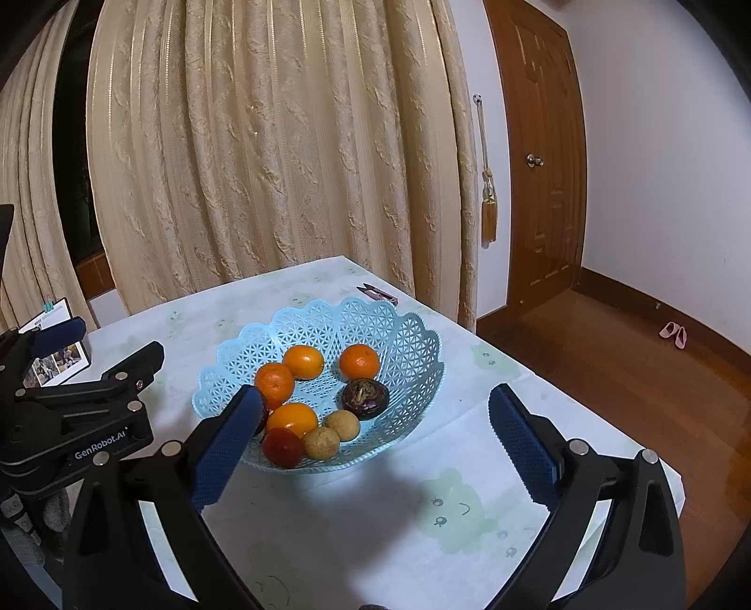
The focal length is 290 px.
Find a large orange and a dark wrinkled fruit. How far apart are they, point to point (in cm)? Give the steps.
Large orange: at (358, 361), depth ≈ 26.0 cm
Dark wrinkled fruit: at (364, 397), depth ≈ 22.7 cm
Offset across the image ≈ 2.5 cm
Depth offset = 26.0 - 22.7 = 3.3 cm
Straight-line distance = √(offset across the image² + depth offset²) = √(2.5² + 3.3²) = 4.1 cm
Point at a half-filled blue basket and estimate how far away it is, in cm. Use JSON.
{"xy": [408, 348], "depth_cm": 27.0}
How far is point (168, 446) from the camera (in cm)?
6.1
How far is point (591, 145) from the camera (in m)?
1.406
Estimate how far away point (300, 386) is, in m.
0.277
